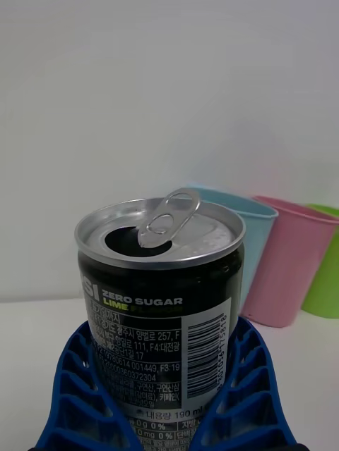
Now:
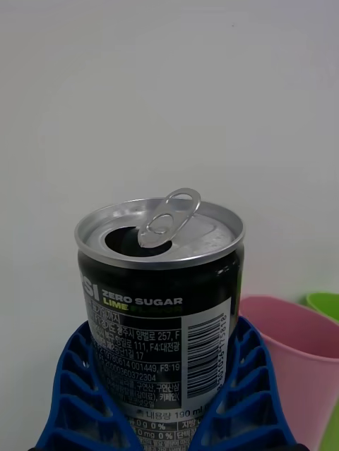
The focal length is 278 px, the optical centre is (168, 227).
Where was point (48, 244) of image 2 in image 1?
[128, 129]
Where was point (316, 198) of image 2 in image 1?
[321, 122]
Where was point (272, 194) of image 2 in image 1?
[286, 113]
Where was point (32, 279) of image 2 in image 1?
[116, 154]
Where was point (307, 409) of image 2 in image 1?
[301, 259]
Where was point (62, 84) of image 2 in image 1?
[146, 7]
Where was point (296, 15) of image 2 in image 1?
out of view
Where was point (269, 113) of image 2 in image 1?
[289, 45]
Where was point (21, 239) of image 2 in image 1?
[112, 123]
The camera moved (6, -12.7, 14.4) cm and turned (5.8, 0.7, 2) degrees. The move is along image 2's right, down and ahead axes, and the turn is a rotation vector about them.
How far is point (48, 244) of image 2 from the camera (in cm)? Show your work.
Same point in image 1: (128, 129)
Lens distortion: small
Without the rotation = (128, 129) rotated by (-5.8, -0.7, -2) degrees = (123, 161)
Shift in y = 161 - 244 = -83 px
Pixels from centre = 161 - 227 = -66 px
Depth = (focal length * move down - pixels from centre * move ahead) / shift = (278 * (-12.7) - (-66) * 14.4) / (-83) = (-3530.6 - (-950.4)) / (-83) = -2580.2 / (-83) = 31.1 cm
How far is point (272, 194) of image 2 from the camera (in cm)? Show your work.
Same point in image 1: (286, 113)
Lens distortion: small
Without the rotation = (286, 113) rotated by (-5.8, -0.7, -2) degrees = (274, 141)
Shift in y = 141 - 194 = -53 px
Pixels from centre = 141 - 227 = -86 px
Depth = (focal length * move down - pixels from centre * move ahead) / shift = (278 * (-12.7) - (-86) * 14.4) / (-53) = (-3530.6 - (-1238.4)) / (-53) = -2292.2 / (-53) = 43.2 cm
